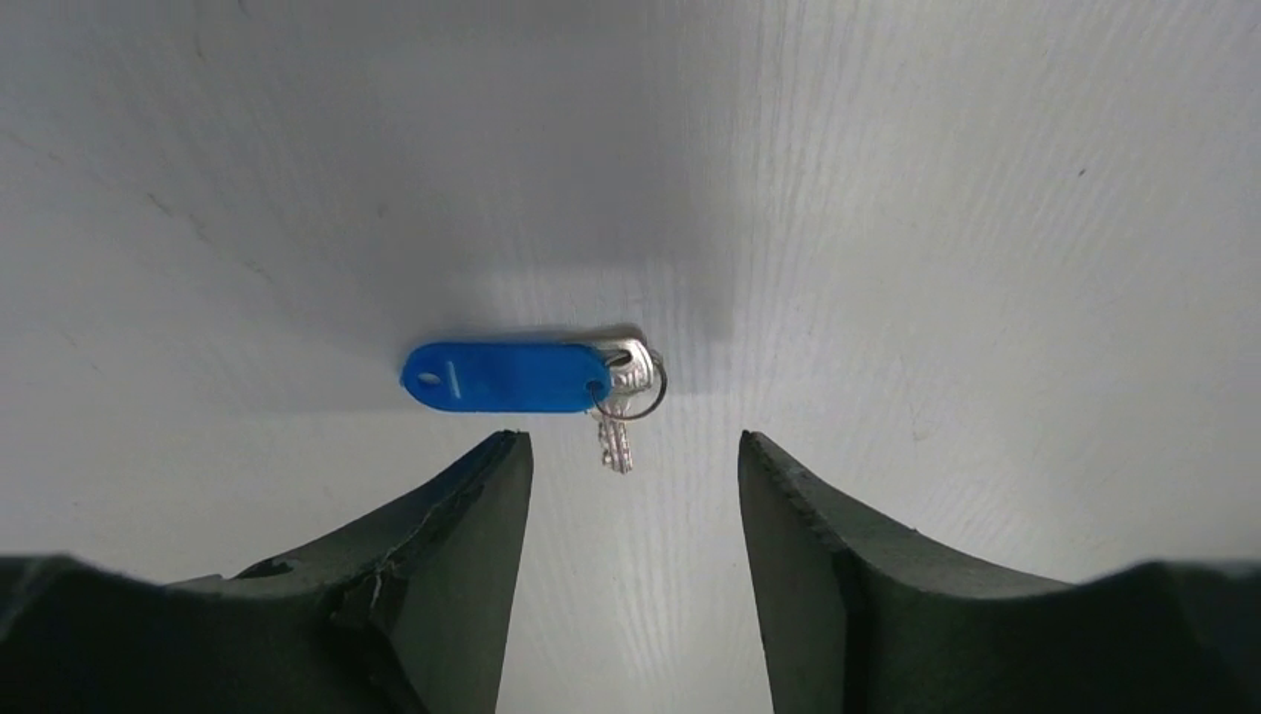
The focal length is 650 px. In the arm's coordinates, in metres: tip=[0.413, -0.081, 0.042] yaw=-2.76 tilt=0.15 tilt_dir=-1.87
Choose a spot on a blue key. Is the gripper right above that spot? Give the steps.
Blue key: at (544, 378)
Going straight down, the gripper lands at: (625, 375)
Gap right in the image ≈ -0.019 m
Gap up in the image ≈ 0.006 m
Image right, in the arm's axes = (cos(yaw), sin(yaw)) = (cos(-2.76), sin(-2.76)) = (-0.928, -0.372)
Image up, in the arm's axes = (-sin(yaw), cos(yaw)) = (0.372, -0.928)
Move = gap right · image right + gap up · image up = -0.019 · (-0.928, -0.372) + 0.006 · (0.372, -0.928) = (0.020, 0.001) m
New position = tip + move = (0.413, -0.081) + (0.020, 0.001) = (0.433, -0.080) m
Length of the move = √(0.020² + 0.001²) = 0.02002 m
Lined up (within 0.02 m)? 0.02002 ≥ 0.02, so no
